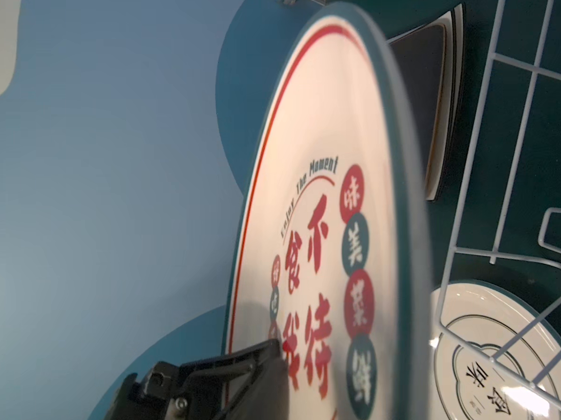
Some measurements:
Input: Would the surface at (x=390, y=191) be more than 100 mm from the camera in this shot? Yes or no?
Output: No
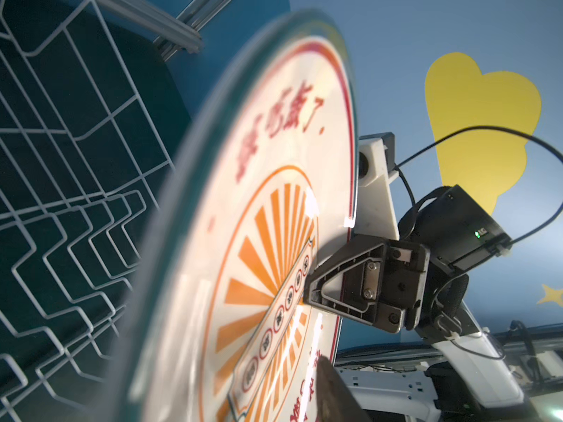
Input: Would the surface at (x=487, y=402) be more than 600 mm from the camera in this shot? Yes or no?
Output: No
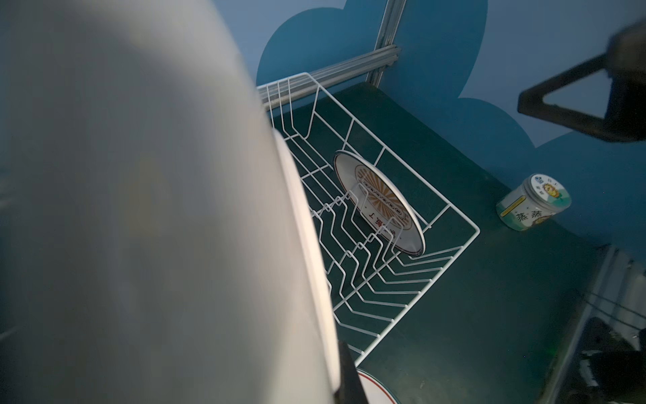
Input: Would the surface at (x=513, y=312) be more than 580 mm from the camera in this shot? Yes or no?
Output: No
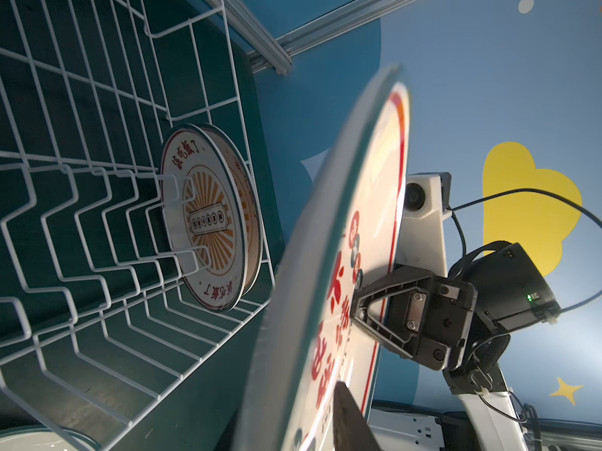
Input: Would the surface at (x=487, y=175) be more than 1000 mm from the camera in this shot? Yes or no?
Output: No
